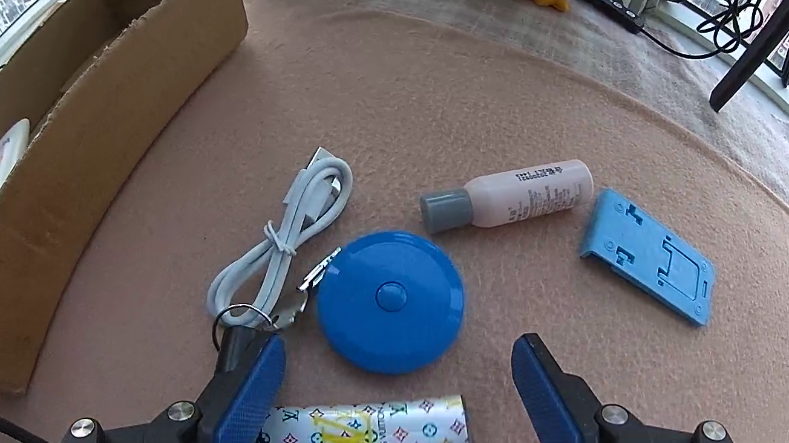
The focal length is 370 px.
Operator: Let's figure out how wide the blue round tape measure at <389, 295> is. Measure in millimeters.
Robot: I'd say 48 millimeters.
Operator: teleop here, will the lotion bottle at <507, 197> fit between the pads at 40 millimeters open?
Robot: yes
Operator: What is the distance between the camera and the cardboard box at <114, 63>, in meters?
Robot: 0.112 meters.
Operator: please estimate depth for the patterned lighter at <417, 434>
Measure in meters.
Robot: About 0.105 meters from the camera.
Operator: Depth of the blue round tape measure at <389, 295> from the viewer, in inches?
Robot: Approximately 4.8 inches.
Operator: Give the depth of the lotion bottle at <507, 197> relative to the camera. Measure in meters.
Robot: Its depth is about 0.135 meters.
